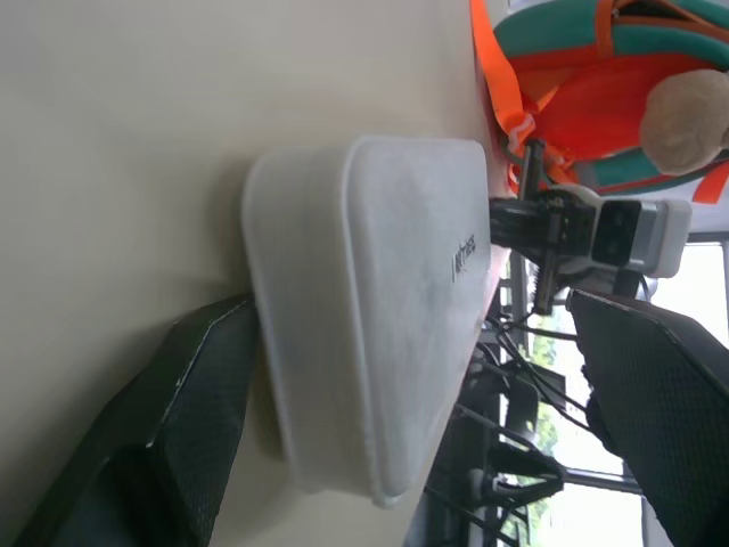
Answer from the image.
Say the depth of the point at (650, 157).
Its depth is about 39.6 centimetres.
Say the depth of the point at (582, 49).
Its depth is about 39.7 centimetres.
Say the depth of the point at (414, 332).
Its depth is about 10.3 centimetres.
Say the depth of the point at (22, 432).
Its depth is about 6.3 centimetres.
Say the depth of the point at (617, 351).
Its depth is about 8.2 centimetres.
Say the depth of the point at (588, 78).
Its depth is about 40.9 centimetres.
